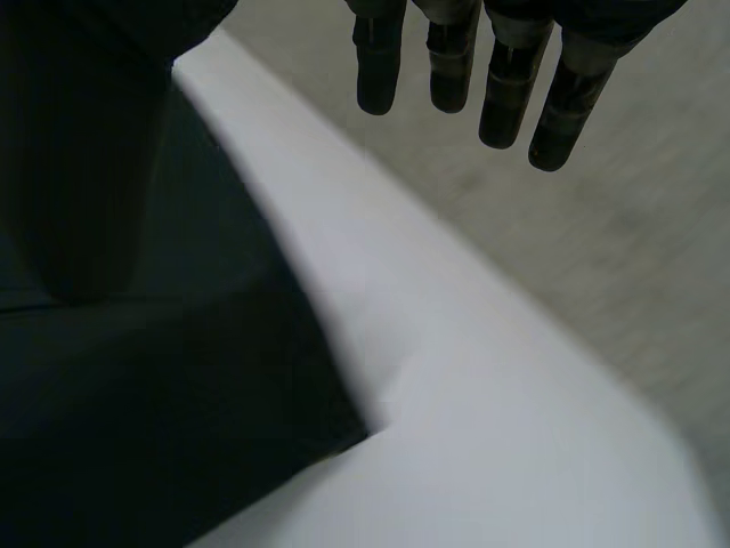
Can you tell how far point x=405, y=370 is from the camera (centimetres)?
The depth of point x=405, y=370 is 33.9 centimetres.
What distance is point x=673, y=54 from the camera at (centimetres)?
The camera is separated from point x=673, y=54 by 49.5 centimetres.
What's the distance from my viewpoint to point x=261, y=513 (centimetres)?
Point x=261, y=513 has a depth from the camera of 20.3 centimetres.
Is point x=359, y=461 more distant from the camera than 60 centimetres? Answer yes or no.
no
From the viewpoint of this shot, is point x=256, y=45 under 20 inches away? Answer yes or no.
no
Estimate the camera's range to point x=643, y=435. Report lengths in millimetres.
Looking through the camera, point x=643, y=435 is about 530 millimetres away.
